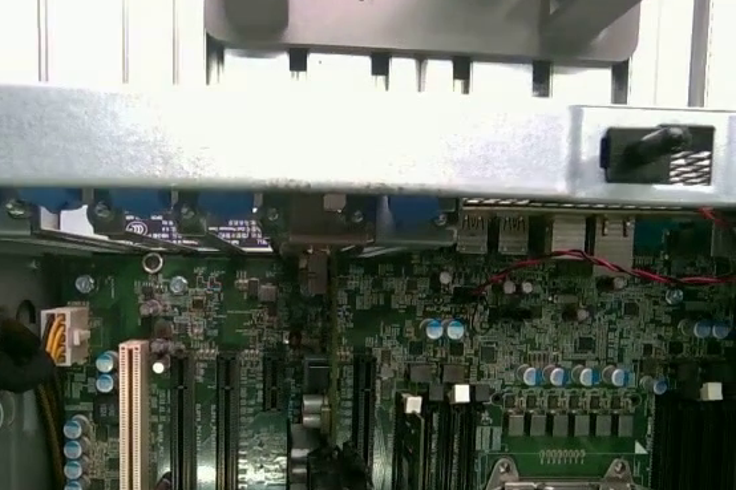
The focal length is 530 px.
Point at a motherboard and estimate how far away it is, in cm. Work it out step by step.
Pixel: (494, 384)
Edge pixels: (68, 417), (722, 393)
Apparent span = √((722 − 68)² + (417 − 393)²) = 654 px
Actual span ≈ 29.1 cm
Depth = focal length × actual span / apparent span = 530 × 29.1 / 654 = 23.6 cm
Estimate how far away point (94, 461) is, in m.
0.236
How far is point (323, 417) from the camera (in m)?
0.183
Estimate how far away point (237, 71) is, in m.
0.248
